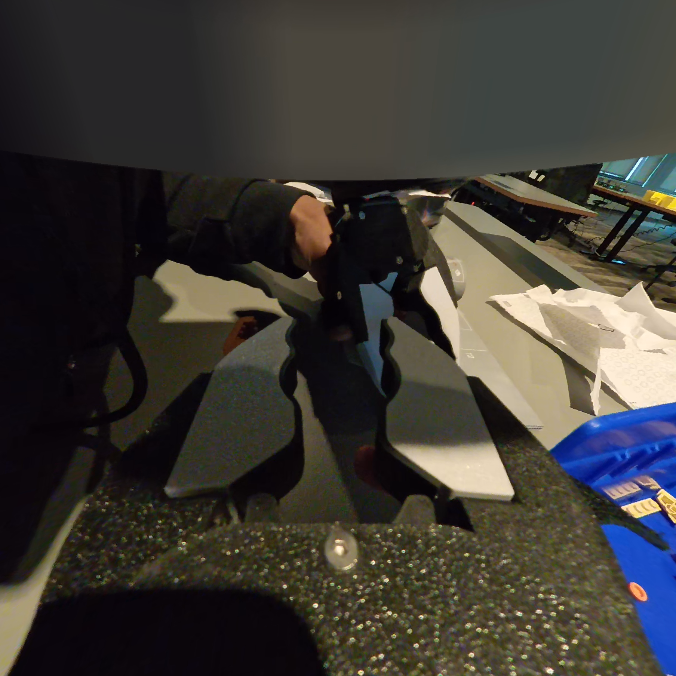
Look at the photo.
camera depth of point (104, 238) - 19.2cm.
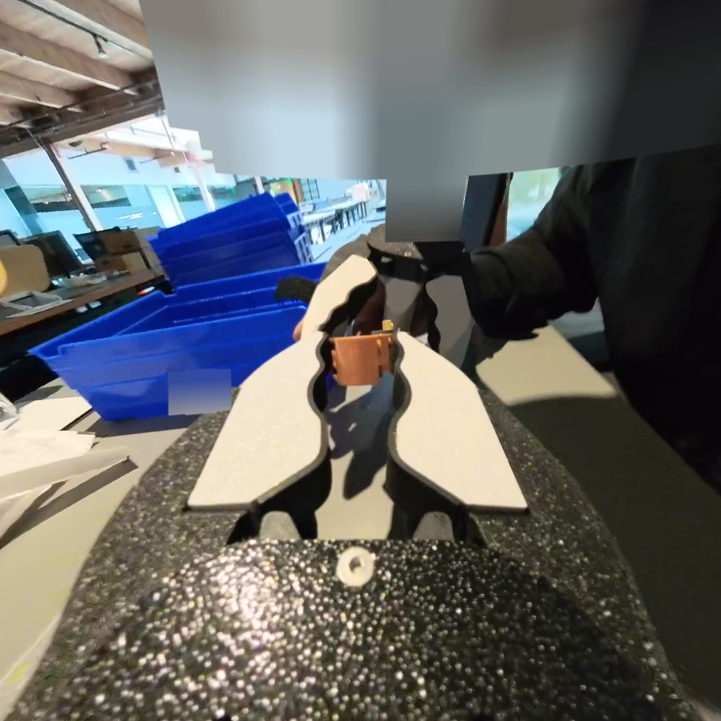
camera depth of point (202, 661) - 4.0cm.
